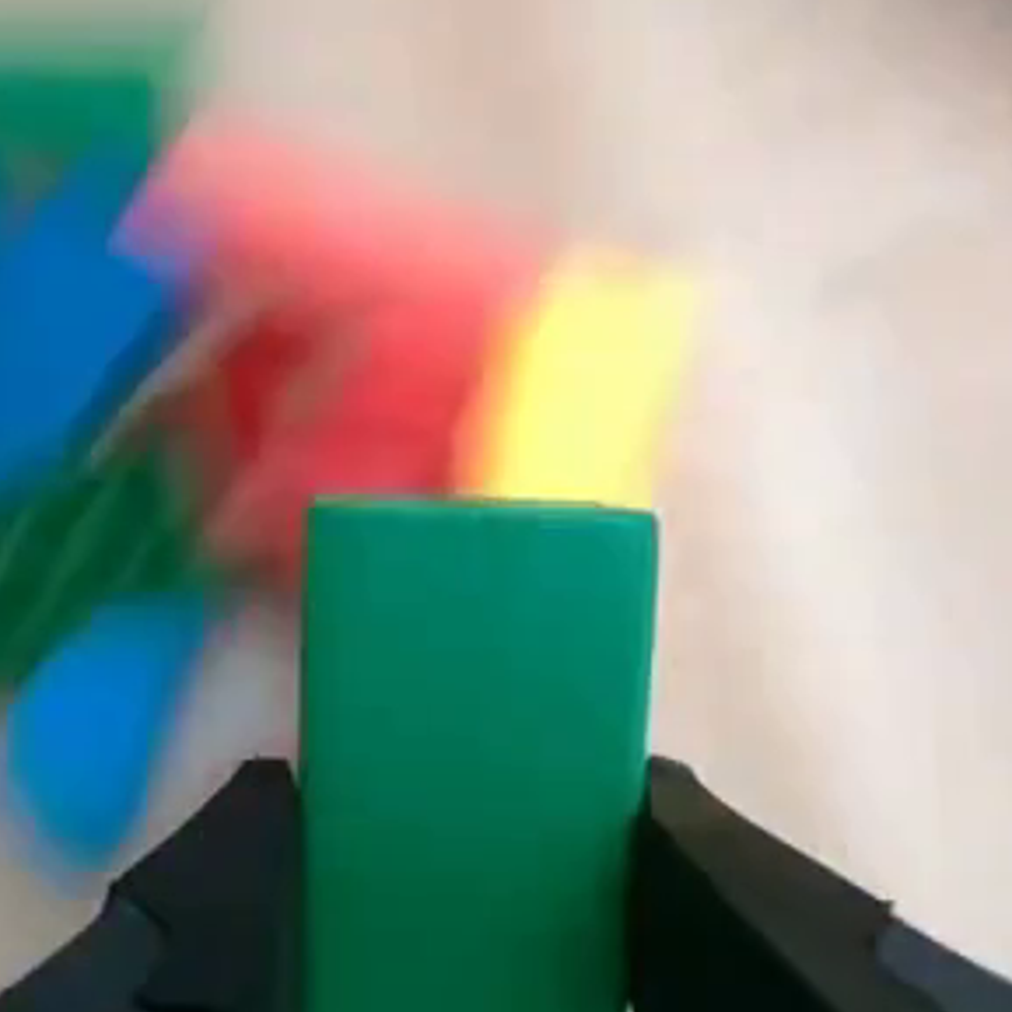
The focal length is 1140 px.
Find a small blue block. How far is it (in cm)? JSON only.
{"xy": [96, 709], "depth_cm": 17.8}
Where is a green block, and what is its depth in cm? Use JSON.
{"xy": [477, 600], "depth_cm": 9.1}
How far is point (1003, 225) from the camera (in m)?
0.265
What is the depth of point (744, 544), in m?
0.231
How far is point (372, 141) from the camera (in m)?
0.248
